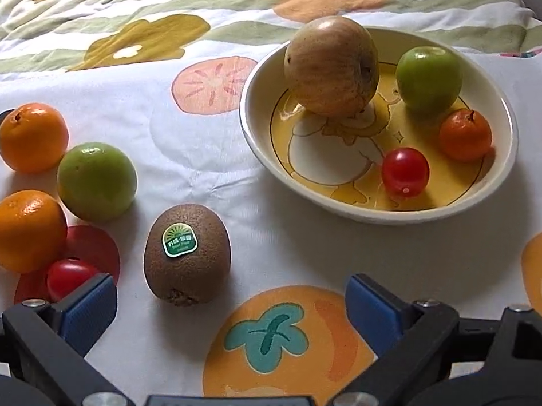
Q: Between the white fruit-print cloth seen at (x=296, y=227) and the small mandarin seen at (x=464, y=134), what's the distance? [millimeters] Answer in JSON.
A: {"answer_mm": 130}
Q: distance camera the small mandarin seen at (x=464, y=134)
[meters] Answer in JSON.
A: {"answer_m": 0.253}
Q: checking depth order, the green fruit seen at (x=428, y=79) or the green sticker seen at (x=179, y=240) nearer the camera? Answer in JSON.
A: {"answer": "green sticker"}
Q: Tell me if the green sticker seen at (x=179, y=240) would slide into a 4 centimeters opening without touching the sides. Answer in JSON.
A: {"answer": true}
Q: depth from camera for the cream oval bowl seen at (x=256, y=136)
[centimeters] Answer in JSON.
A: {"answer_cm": 27.7}
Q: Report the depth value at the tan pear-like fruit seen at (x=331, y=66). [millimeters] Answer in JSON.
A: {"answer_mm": 264}
